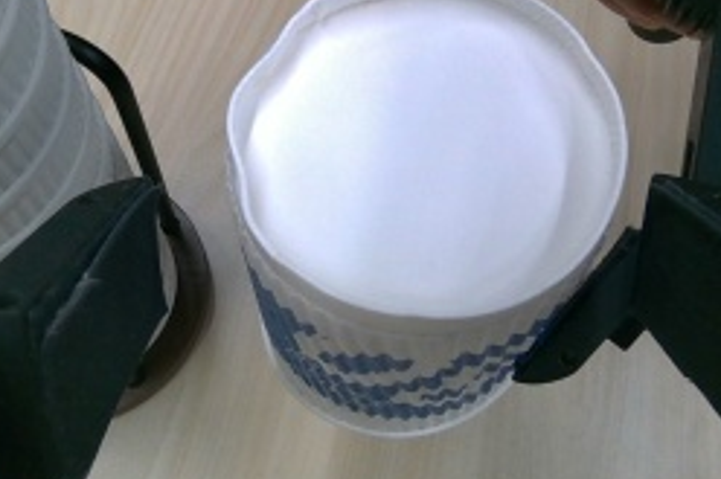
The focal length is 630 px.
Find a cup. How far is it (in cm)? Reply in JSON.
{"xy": [428, 137], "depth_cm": 9.3}
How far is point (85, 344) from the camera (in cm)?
7.2
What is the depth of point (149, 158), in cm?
21.5
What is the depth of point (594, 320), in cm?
12.2
